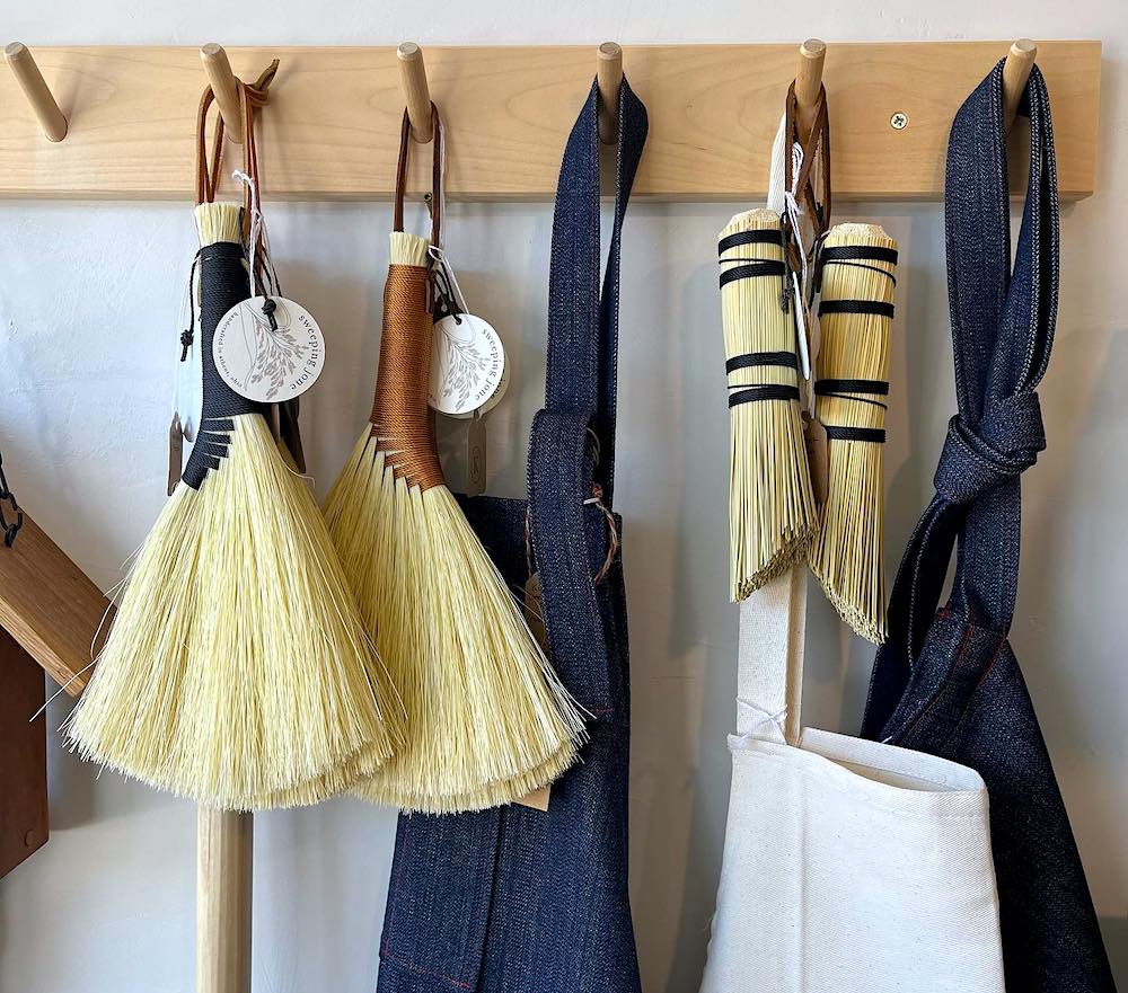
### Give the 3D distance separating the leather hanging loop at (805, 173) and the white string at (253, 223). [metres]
0.260 metres.

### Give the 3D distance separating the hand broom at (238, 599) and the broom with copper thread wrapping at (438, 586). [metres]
0.089 metres.

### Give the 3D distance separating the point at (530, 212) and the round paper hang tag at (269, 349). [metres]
0.159 metres.

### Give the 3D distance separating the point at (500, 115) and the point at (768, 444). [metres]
0.214 metres.

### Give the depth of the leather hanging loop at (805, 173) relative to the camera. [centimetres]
63.7 centimetres.

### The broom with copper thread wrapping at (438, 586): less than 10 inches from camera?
No.

